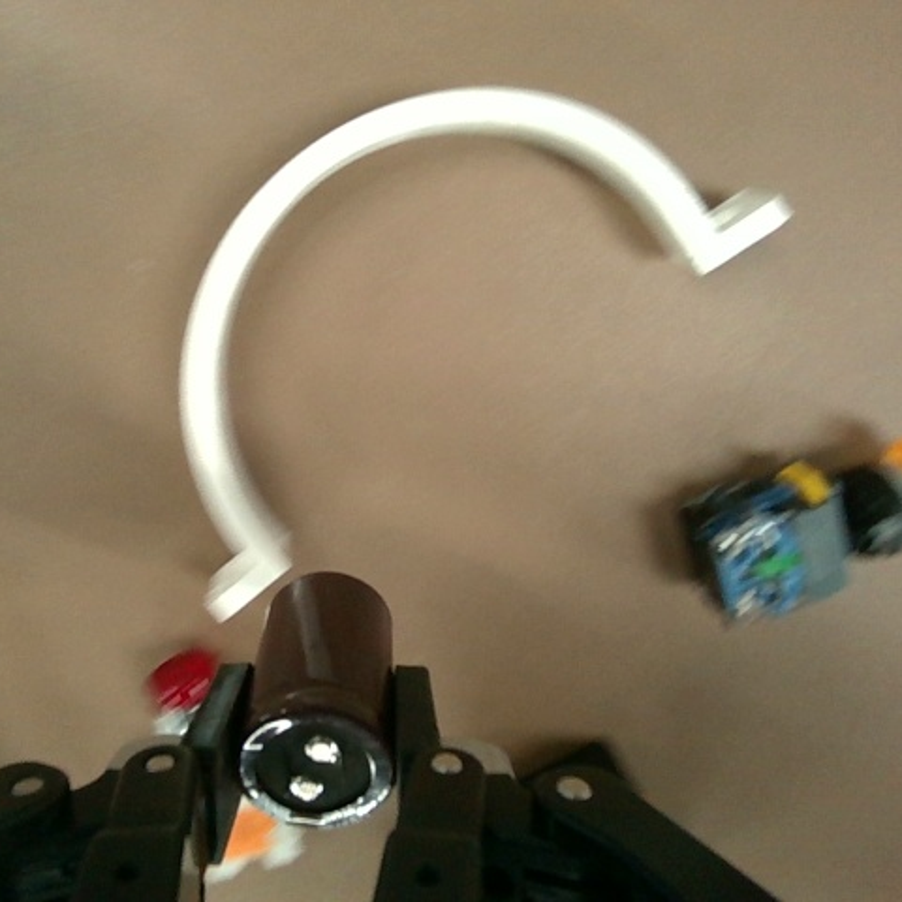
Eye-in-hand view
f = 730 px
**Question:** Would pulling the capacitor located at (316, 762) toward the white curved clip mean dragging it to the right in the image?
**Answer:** yes

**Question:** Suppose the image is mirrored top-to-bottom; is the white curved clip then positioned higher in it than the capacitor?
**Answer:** no

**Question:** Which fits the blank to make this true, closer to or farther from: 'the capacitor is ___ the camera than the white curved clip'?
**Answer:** closer to

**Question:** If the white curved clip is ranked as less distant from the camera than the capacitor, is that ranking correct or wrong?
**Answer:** wrong

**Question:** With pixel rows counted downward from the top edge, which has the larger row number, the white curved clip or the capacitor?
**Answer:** the capacitor

